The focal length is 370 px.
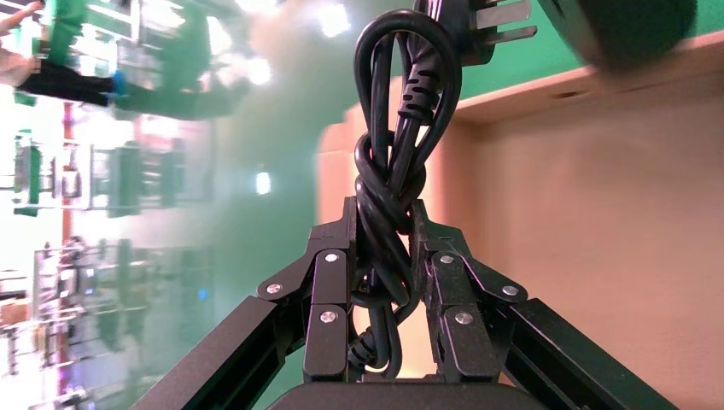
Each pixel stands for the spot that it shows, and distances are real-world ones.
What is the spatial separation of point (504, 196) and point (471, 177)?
0.106 feet

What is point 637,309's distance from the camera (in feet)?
0.835

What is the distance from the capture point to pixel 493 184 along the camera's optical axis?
321 mm

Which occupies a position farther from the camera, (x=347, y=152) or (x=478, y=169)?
(x=347, y=152)

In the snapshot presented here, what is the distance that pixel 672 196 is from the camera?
23.9 cm

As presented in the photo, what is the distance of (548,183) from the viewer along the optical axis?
0.290 meters

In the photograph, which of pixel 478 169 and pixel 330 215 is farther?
pixel 330 215

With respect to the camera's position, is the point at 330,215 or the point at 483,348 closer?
the point at 483,348

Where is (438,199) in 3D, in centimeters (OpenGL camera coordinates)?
(6.3, 0.8, -31.3)

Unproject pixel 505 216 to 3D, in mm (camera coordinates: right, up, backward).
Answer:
(121, -6, -315)

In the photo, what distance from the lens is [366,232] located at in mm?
146

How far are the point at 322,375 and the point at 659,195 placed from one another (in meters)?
0.267

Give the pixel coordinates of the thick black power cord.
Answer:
[396,129]

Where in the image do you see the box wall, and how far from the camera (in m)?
(598, 238), 0.269 m

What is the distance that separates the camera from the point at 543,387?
0.317 feet

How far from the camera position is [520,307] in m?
0.103

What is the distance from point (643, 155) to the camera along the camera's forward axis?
9.78 inches

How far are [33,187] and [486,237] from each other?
3652mm

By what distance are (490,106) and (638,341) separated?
0.196m
